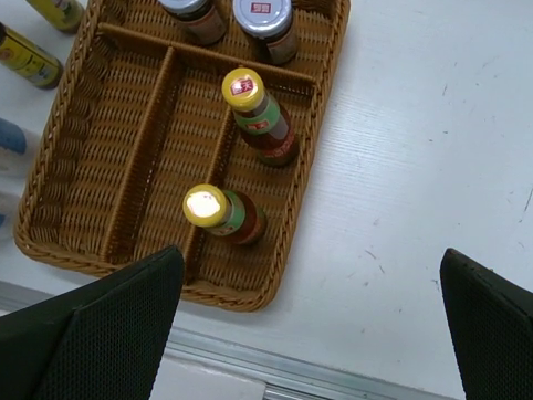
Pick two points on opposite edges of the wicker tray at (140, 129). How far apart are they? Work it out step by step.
Actual span ≈ 29.5 cm
Opposite edges: (60, 85), (314, 151)
Span in pixels = √((314 − 60)² + (151 − 85)²) = 262 px
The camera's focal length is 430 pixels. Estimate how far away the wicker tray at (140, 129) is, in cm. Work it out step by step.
Distance = focal length × actual span ÷ span in pixels = 430 × 29.5 ÷ 262 = 48.4 cm
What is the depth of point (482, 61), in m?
0.555
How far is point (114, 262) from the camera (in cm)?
47.8
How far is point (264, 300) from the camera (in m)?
0.460
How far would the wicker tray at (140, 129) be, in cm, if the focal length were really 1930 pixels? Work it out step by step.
Distance = focal length × actual span ÷ span in pixels = 1930 × 29.5 ÷ 262 = 217.3 cm
